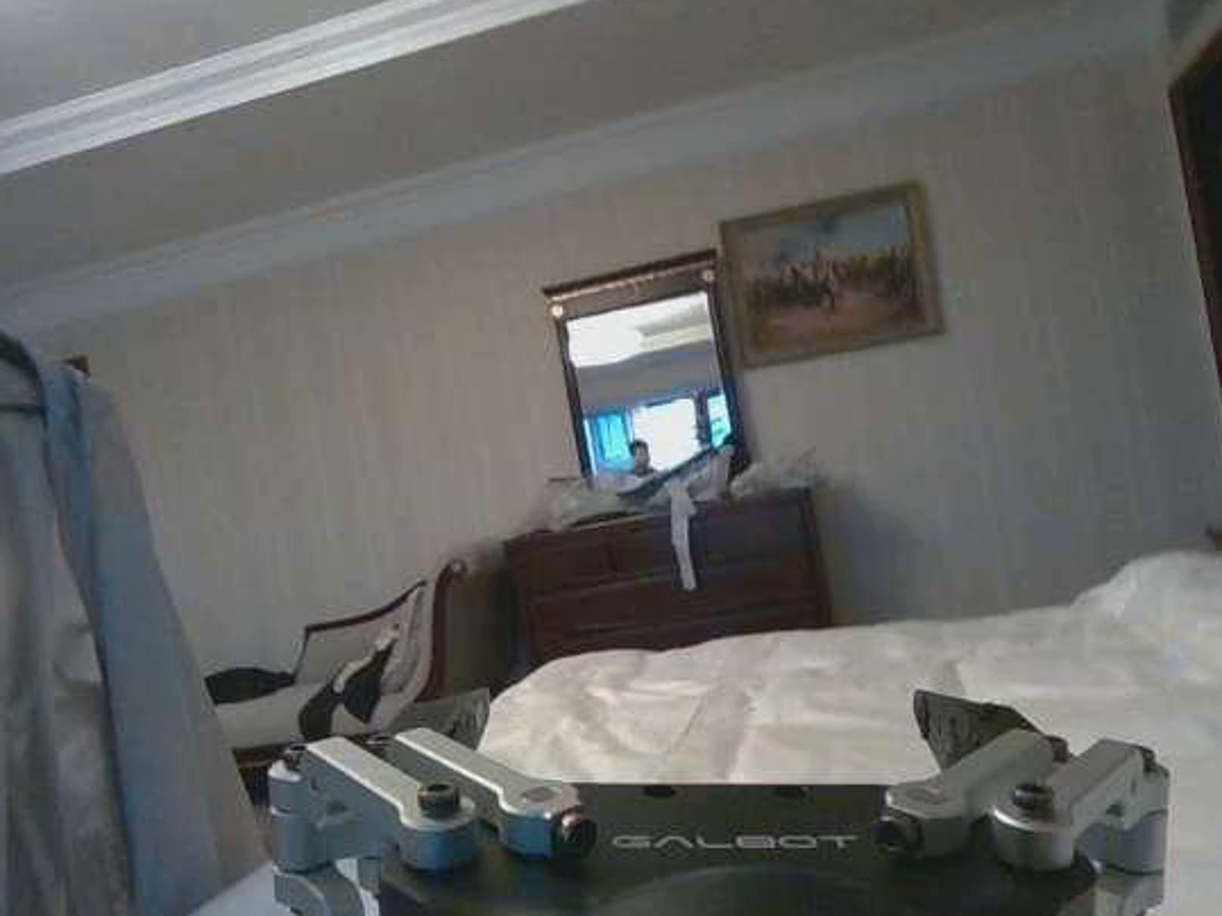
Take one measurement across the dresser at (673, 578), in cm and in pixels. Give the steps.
Physical size ~ 114.8 cm
Edges: (518, 603), (818, 556)
Size in the image = sqrt((818 - 518)**2 + (603 - 556)**2) = 304 px
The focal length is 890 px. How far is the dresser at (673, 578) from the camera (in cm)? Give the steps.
Distance = focal length * physical size / size in the image = 890 * 114.8 / 304 = 336.1 cm
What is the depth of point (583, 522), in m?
3.390
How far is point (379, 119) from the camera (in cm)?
326.3
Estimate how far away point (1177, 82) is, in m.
3.204
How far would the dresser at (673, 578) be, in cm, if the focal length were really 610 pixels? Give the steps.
Distance = focal length * physical size / size in the image = 610 * 114.8 / 304 = 230.4 cm
